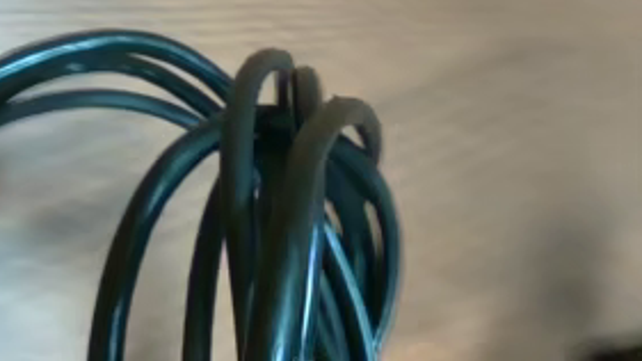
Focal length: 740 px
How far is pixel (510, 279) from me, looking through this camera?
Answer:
about 36.2 centimeters
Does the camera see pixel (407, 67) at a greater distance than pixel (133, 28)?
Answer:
yes
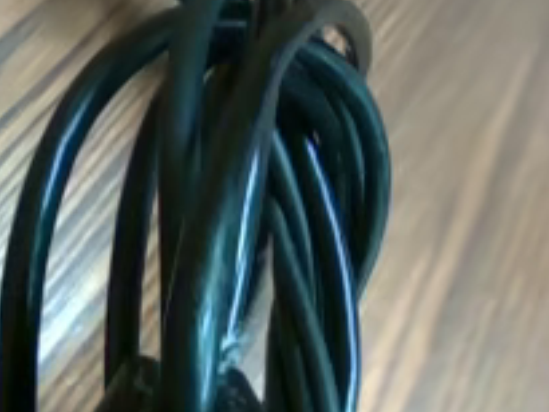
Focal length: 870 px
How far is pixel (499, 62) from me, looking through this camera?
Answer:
about 26.9 centimeters
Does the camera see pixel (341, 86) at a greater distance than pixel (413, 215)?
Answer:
no
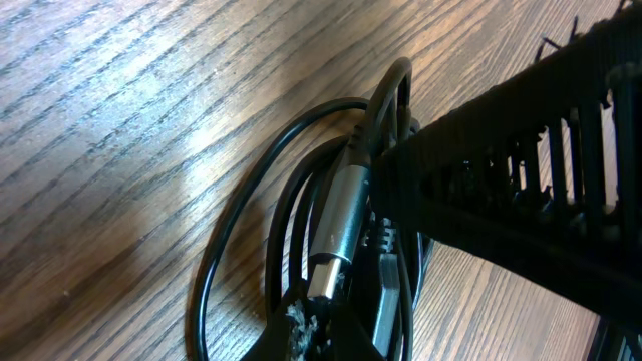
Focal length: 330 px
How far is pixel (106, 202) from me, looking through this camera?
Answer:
about 9.9 centimeters
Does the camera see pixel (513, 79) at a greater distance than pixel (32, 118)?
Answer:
no
